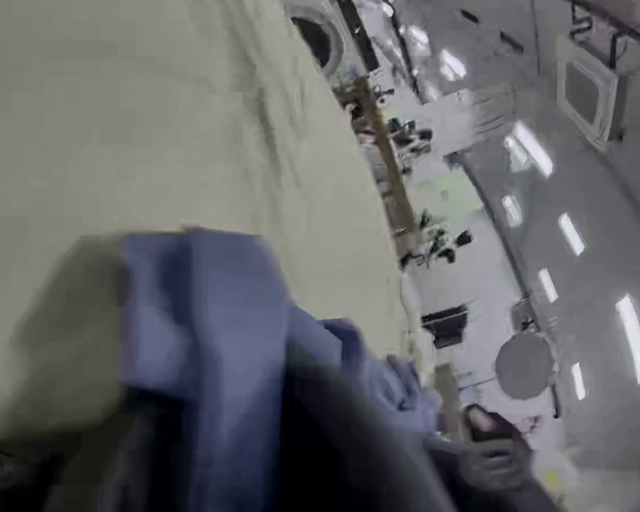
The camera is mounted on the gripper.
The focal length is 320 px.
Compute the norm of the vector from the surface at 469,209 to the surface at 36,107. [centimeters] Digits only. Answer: 582.0
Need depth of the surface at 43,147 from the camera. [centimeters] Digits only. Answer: 6.6
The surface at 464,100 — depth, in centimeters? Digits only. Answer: 636.4
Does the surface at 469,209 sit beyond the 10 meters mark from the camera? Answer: no
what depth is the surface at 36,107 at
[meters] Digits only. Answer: 0.062
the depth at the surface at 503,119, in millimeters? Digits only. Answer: 6465
